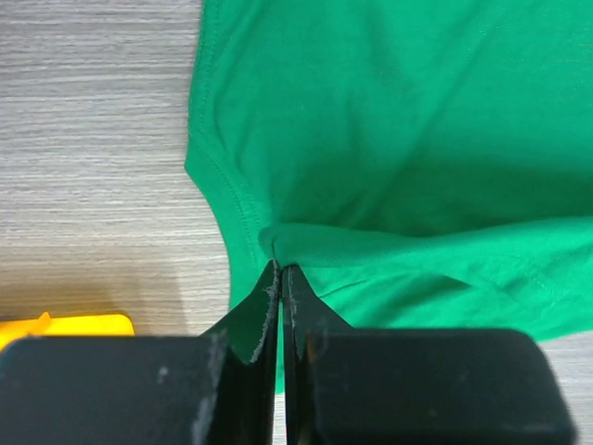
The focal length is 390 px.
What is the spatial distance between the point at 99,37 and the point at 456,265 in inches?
9.55

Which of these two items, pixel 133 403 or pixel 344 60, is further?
pixel 344 60

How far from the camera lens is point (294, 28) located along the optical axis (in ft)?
0.65

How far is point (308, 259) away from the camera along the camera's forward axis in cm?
23.3

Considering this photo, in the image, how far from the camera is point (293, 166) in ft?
0.74

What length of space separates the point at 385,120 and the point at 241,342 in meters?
0.17

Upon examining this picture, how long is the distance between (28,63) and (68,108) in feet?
0.09

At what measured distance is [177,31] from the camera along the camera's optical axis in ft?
0.65

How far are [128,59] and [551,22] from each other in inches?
8.64

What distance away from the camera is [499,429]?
0.03m

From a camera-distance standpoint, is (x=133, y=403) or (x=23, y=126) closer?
(x=133, y=403)

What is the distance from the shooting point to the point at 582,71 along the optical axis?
0.683 ft

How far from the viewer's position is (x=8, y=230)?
241mm

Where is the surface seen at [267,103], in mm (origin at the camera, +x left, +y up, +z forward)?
(16, 65, 212)

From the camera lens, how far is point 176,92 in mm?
211

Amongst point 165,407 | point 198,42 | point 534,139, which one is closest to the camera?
point 165,407

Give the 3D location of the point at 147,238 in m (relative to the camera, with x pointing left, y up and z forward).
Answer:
(0.094, -0.010, 0.246)

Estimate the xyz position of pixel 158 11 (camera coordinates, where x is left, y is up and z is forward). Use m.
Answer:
(0.070, 0.107, 0.195)

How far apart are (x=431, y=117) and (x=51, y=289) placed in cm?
26.4

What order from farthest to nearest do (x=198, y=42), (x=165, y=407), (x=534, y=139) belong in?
(x=534, y=139) > (x=198, y=42) > (x=165, y=407)

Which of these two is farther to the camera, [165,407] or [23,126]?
[23,126]

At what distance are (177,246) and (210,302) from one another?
0.05 meters

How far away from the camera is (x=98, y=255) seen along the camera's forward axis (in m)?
0.25
